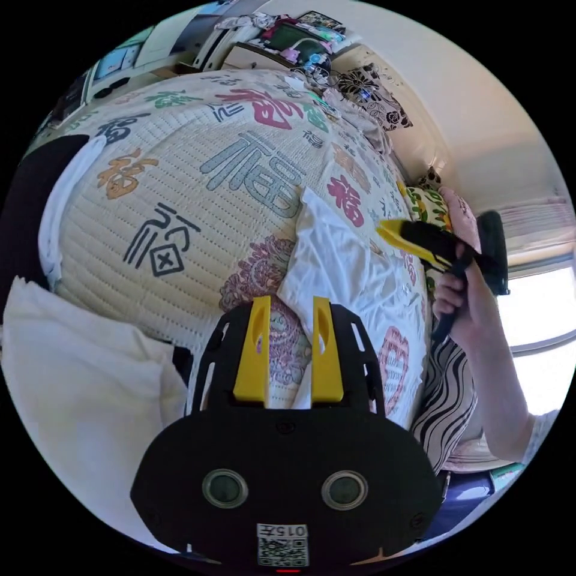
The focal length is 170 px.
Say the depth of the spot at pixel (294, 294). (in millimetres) 215 millimetres.
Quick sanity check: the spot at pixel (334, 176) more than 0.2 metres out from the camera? Yes.
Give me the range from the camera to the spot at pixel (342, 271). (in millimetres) 285 millimetres.
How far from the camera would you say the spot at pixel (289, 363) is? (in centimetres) 19.8 centimetres.
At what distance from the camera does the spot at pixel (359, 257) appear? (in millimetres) 331 millimetres.
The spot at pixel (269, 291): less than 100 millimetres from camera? No.
